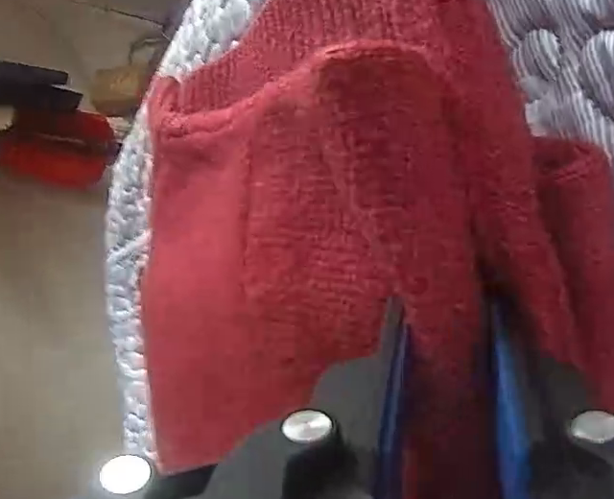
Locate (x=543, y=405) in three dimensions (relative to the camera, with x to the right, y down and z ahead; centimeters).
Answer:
(3.4, 2.4, 8.0)

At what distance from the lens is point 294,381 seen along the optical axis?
12.5 centimetres

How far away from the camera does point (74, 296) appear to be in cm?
224.4

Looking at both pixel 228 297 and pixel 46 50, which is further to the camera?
pixel 46 50

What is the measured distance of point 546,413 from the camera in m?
0.079

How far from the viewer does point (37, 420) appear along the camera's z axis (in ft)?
6.792

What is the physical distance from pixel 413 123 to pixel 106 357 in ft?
7.845

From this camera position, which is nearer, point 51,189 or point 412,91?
point 412,91

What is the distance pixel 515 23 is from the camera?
127 millimetres

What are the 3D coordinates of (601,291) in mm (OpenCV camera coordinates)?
(60, 10, 110)

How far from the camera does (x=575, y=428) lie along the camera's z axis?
0.073 meters

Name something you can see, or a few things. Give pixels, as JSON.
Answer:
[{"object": "ribbed hem", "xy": [219, 111]}]

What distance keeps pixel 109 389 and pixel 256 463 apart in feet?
7.907

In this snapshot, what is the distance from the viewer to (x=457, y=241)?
105 mm

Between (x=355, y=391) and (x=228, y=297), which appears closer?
(x=355, y=391)

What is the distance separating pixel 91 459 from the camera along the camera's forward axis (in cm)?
217.2

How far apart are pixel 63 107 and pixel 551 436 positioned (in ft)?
6.917

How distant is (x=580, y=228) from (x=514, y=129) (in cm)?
2.5
